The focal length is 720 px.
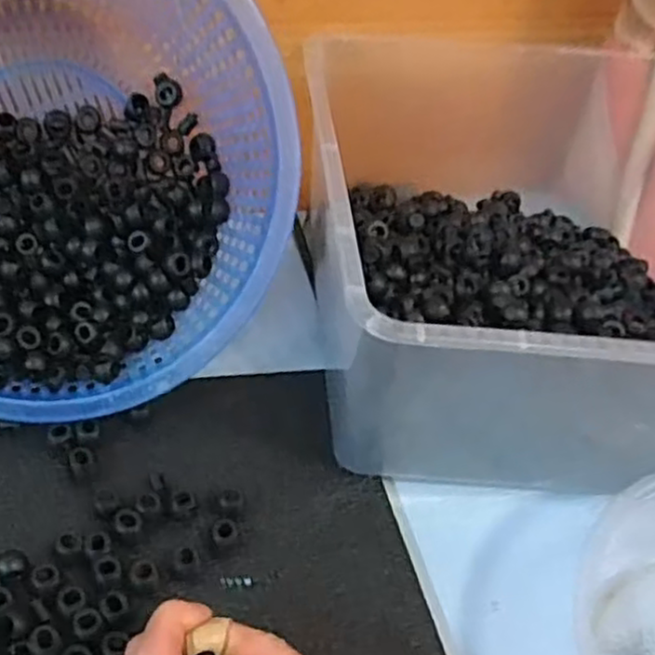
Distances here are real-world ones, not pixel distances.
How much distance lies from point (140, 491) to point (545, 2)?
44.3 centimetres

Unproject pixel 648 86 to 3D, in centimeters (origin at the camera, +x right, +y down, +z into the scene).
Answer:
(21.9, -16.9, 59.6)

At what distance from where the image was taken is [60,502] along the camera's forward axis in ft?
1.260

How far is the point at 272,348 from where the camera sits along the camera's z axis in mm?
509

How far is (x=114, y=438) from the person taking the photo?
16.61 inches

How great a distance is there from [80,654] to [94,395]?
15.0 centimetres

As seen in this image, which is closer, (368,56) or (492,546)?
(492,546)

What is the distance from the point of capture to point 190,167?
0.490 meters

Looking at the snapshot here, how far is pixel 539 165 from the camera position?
0.687 metres

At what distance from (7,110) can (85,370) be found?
18.2 cm

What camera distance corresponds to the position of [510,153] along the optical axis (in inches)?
26.89

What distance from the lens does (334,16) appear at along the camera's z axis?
1.735 ft

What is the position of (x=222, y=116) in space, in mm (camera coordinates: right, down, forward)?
(-69, -131, 464)

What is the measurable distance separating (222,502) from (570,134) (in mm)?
431

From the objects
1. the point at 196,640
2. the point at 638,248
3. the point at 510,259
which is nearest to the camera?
the point at 196,640

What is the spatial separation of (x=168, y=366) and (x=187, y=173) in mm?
143

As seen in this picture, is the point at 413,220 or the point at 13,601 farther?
the point at 413,220

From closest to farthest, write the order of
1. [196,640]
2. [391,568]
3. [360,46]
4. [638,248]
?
[196,640], [391,568], [360,46], [638,248]

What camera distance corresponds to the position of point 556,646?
39.5 centimetres

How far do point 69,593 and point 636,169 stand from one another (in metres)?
0.527

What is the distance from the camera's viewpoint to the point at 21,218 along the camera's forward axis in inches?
17.57

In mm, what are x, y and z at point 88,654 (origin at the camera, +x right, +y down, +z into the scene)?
(-111, 154, 313)
